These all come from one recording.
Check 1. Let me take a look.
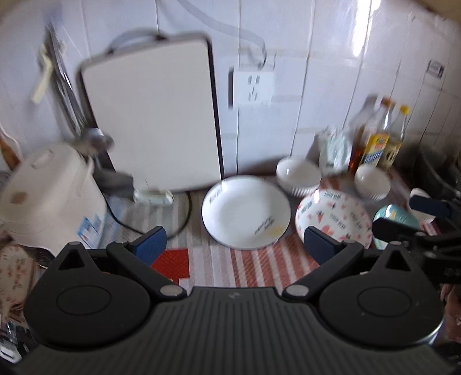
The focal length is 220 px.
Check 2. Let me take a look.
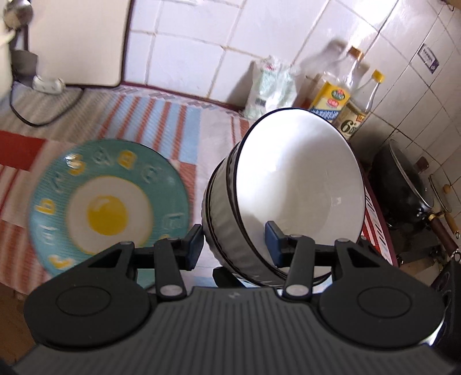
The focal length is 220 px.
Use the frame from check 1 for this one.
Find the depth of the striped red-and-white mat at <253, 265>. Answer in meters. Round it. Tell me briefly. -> The striped red-and-white mat at <253, 265> sits about 0.41 meters away.
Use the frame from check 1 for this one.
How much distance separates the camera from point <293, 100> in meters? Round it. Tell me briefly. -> Roughly 0.47 meters from the viewpoint.
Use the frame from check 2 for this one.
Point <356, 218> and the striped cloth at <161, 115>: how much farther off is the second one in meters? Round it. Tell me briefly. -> Depth difference is 0.23 meters.
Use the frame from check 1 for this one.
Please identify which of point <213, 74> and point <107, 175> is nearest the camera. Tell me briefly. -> The closer one is point <213, 74>.
